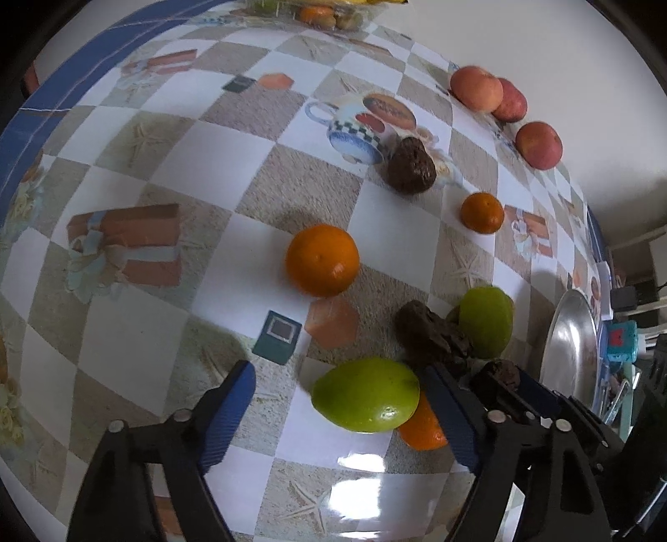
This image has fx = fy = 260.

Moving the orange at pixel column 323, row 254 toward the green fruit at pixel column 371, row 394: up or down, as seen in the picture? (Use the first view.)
down
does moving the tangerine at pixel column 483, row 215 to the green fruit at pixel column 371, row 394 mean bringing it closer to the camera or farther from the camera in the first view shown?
closer
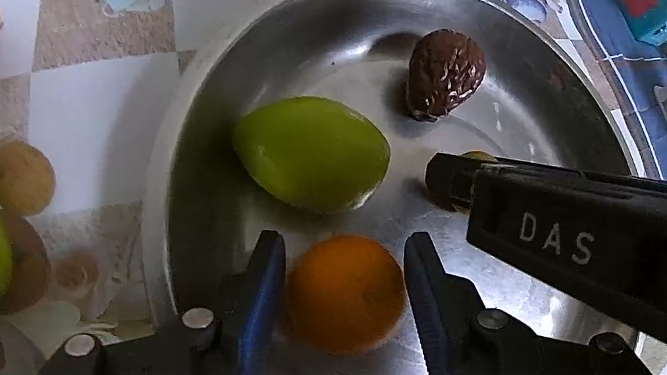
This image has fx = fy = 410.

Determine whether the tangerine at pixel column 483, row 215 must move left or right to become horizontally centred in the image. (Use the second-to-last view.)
left
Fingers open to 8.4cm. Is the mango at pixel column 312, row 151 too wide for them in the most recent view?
no
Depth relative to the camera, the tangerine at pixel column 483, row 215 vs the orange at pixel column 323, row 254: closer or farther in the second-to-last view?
farther
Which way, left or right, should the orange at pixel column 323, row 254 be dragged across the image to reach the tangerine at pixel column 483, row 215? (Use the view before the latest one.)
right
